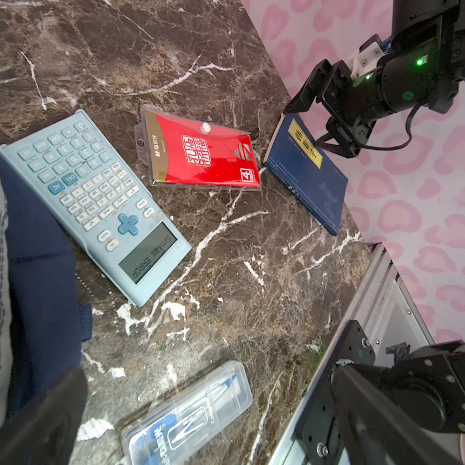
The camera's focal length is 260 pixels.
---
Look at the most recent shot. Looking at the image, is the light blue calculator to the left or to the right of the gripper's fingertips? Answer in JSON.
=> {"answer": "left"}
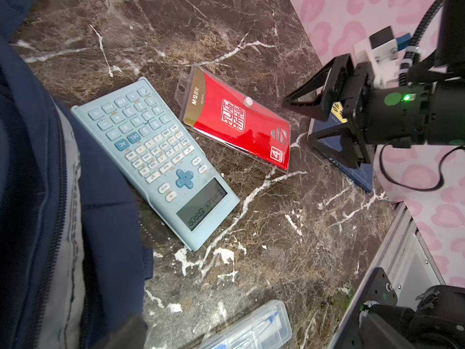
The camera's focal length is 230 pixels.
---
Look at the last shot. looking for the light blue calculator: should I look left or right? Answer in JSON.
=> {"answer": "left"}
